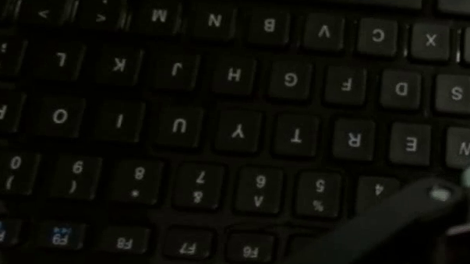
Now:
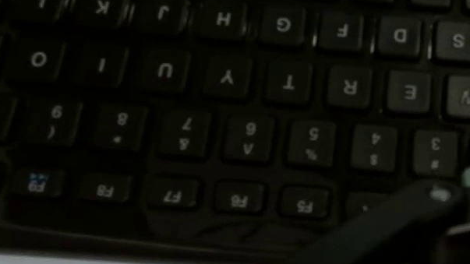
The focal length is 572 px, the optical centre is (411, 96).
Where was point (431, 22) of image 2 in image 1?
[430, 76]
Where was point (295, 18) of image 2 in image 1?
[302, 73]
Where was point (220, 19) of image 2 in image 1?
[231, 75]
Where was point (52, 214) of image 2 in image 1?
out of view
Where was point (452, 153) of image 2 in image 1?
hidden
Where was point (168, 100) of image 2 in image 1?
[182, 153]
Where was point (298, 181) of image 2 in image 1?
[305, 232]
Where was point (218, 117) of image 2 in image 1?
[230, 170]
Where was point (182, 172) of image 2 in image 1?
[196, 224]
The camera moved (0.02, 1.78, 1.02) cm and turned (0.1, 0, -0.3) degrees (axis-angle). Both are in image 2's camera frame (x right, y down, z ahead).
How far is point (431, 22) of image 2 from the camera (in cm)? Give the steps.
Match in image 1: (430, 76)
Lens distortion: small
Corrected for the turn = (430, 76) rotated by (-0.1, 0, 0.3) degrees = (430, 77)
Shift in y = 77 - 22 = 55 px
Pixels from centre = 77 - 96 = -19 px
Depth = (focal length × move down - pixels from centre × move ahead) / shift = (572 × 1.78 - (-19) × 1.02) / 55 = (1018.16 - (-19.38)) / 55 = 1037.54 / 55 = 18.9 cm
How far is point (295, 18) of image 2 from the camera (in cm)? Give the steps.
Match in image 1: (302, 73)
Lens distortion: small
Corrected for the turn = (302, 73) rotated by (-0.1, 0, 0.3) degrees = (302, 73)
Shift in y = 73 - 18 = 55 px
Pixels from centre = 73 - 96 = -23 px
Depth = (focal length × move down - pixels from centre × move ahead) / shift = (572 × 1.78 - (-23) × 1.02) / 55 = (1018.16 - (-23.46)) / 55 = 1041.62 / 55 = 18.9 cm
